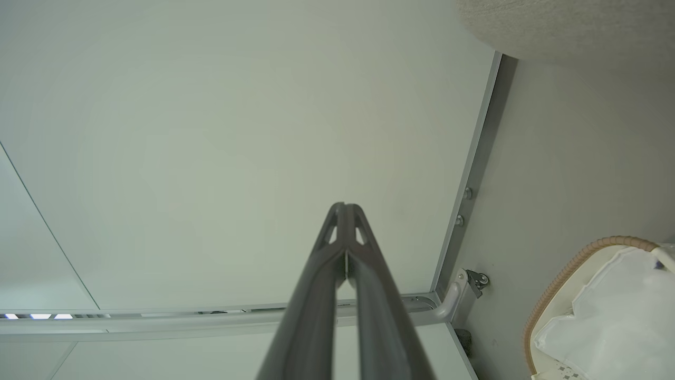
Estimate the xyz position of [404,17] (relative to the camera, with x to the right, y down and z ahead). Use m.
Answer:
(0.142, -0.361, 0.533)

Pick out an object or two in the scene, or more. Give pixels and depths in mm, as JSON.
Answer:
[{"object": "basket", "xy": [575, 264], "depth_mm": 337}]

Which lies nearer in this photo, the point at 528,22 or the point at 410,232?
the point at 528,22

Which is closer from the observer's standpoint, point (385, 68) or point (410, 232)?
point (385, 68)

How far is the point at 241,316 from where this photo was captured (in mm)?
817

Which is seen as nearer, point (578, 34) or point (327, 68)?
point (578, 34)

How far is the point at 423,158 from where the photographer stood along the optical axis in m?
0.69

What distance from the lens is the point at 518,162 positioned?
61.8cm

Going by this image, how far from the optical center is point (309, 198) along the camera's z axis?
2.367 feet

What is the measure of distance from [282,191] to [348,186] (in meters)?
0.18

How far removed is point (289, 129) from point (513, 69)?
0.57 metres

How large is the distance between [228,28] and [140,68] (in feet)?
0.68

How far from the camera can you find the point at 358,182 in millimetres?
711

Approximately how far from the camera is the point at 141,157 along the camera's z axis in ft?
2.02

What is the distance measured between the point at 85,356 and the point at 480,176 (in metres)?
1.26

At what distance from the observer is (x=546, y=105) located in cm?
53.5

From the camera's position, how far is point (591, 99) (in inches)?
17.29

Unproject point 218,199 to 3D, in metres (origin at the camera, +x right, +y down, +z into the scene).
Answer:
(-0.319, 0.029, 0.692)
